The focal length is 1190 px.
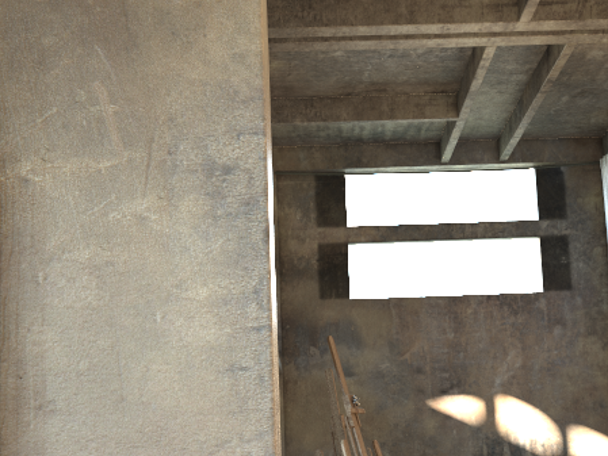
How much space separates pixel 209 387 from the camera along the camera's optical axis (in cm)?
463

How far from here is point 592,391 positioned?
27992 millimetres

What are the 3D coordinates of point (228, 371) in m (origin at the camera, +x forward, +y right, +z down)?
(4.64, -0.29, 0.56)

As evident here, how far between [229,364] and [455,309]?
24.2m

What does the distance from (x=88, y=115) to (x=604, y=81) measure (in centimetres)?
2134

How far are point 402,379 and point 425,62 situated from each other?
328 inches

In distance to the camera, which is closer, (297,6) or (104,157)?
(104,157)

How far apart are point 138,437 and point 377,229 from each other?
80.1 feet

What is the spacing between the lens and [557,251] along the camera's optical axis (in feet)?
94.2

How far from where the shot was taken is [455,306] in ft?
93.4

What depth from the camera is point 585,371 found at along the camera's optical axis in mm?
28105

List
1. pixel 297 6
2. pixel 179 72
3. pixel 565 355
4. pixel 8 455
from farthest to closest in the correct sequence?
1. pixel 565 355
2. pixel 297 6
3. pixel 179 72
4. pixel 8 455

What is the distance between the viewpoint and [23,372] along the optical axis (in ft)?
15.3

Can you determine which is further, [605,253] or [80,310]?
[605,253]

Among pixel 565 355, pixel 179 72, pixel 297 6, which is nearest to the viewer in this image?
pixel 179 72

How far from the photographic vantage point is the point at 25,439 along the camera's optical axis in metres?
4.60

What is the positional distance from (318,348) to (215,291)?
23735 mm

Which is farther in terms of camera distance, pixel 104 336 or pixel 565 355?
pixel 565 355

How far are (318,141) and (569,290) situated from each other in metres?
7.04

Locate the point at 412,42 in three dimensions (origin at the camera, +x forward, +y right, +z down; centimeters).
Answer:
(2070, 188, -320)

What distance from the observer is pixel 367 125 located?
2741 centimetres

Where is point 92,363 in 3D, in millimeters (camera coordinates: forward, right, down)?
(4661, -820, 530)

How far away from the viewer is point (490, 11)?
19920mm
